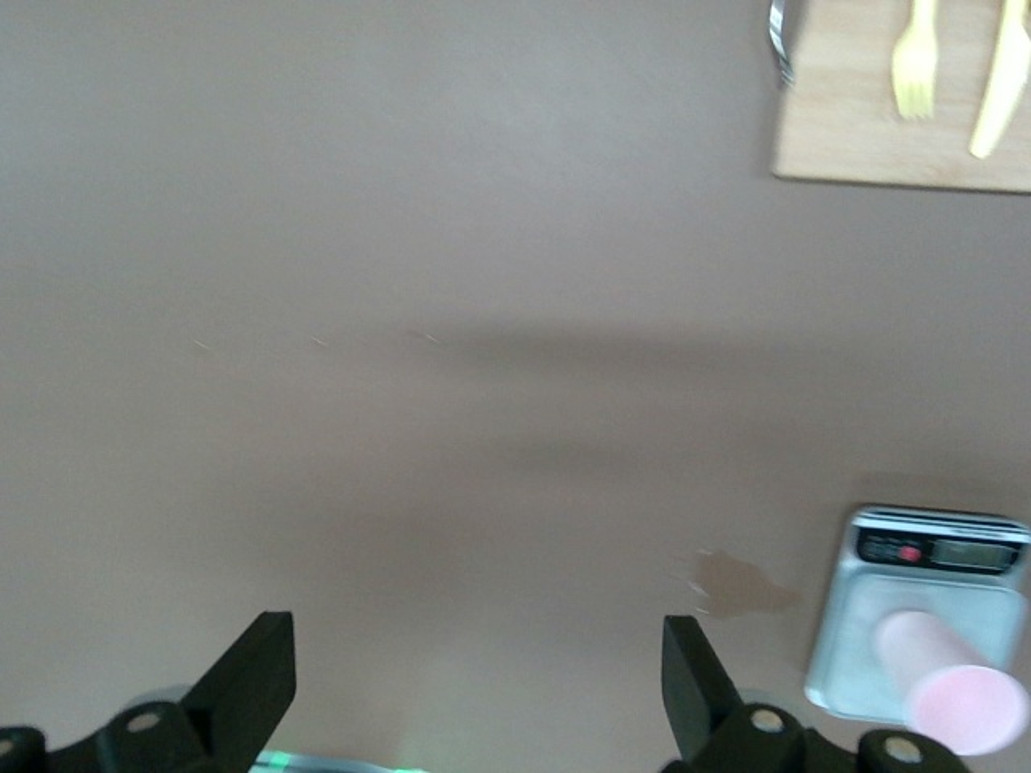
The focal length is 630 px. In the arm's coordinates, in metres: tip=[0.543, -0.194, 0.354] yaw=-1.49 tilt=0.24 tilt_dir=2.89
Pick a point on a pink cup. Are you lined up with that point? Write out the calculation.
Pink cup: pixel (964, 704)
Where the gripper would land: (541, 332)
Offset right in the image ≈ 0.298 m
Offset up in the image ≈ -0.236 m
Image right, in the arm's axes = (cos(yaw), sin(yaw)) = (cos(-1.49), sin(-1.49)) = (0.081, -0.997)
Image up, in the arm's axes = (-sin(yaw), cos(yaw)) = (0.997, 0.081)
Move = offset right * image right + offset up * image up = 0.298 * (0.081, -0.997) + (-0.236) * (0.997, 0.081) = (-0.211, -0.316) m
Goal = tip + move = (0.543, -0.194) + (-0.211, -0.316) = (0.332, -0.510) m
Length of the move = sqrt((-0.211)^2 + (-0.316)^2) = 0.380 m
Lined up (within 0.02 m)? 0.380 >= 0.02, so no
